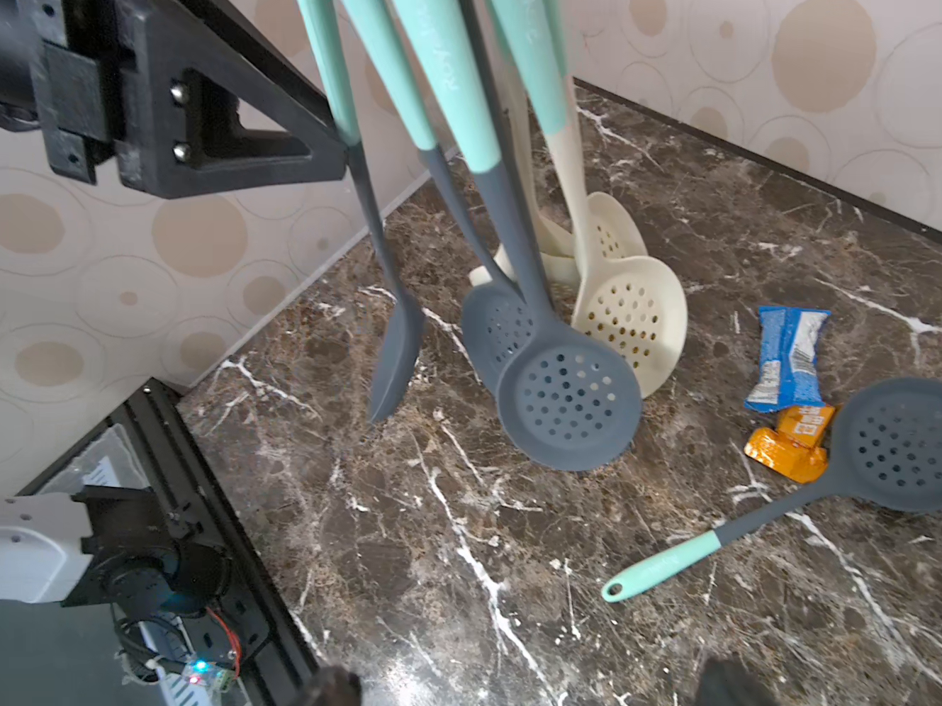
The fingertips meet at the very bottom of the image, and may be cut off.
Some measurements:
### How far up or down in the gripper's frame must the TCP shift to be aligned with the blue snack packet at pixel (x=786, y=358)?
For the arm to point straight at the blue snack packet at pixel (x=786, y=358), its up/down shift in the gripper's frame is 2.5 in down.

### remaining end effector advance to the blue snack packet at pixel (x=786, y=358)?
I'd say 13.9 in.

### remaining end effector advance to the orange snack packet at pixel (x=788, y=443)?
I'd say 12.1 in.

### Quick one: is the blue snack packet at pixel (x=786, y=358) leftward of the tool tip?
no

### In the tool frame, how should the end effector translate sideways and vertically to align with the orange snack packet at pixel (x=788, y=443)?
Move the gripper 8.9 in to the right and 4.7 in down.

